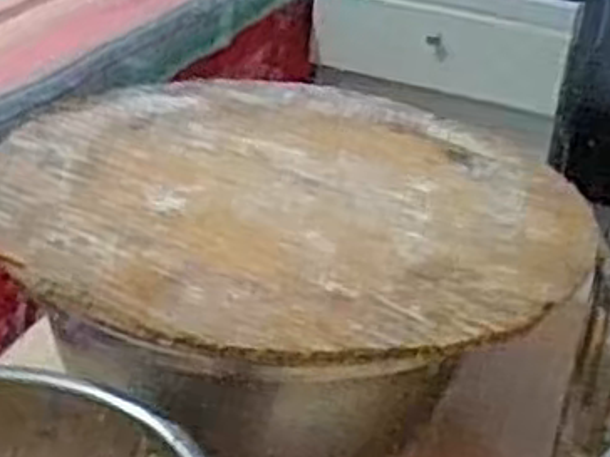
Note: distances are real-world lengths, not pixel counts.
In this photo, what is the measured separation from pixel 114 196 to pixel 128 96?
7.08 inches

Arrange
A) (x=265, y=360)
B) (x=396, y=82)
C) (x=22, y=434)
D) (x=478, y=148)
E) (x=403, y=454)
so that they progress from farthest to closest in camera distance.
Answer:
1. (x=396, y=82)
2. (x=478, y=148)
3. (x=403, y=454)
4. (x=22, y=434)
5. (x=265, y=360)

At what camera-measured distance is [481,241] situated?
25.52 inches

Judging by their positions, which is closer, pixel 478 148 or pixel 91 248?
pixel 91 248

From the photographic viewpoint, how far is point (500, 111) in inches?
73.45

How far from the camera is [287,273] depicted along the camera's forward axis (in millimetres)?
593

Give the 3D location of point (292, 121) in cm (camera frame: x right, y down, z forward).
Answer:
(-0.9, -7.4, 78.9)

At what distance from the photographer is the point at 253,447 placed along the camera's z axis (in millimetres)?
639

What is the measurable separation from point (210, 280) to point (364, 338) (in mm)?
90

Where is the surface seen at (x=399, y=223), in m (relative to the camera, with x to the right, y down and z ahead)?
(0.054, -0.003, 0.649)

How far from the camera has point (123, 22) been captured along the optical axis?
147.9cm

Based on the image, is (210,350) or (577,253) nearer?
(210,350)

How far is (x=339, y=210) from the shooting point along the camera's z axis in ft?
2.155

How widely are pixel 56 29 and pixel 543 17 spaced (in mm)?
809

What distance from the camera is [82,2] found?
1.493m

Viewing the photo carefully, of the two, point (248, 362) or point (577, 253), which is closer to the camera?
point (248, 362)

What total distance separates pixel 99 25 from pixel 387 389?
927mm

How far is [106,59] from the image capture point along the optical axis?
1.402m

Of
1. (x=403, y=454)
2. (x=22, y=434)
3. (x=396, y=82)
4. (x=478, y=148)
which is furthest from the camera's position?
(x=396, y=82)

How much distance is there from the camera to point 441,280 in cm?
60.4

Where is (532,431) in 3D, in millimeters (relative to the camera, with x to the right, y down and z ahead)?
(139, 125, 703)

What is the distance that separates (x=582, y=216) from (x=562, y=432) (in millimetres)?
133

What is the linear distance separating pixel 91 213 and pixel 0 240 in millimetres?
56
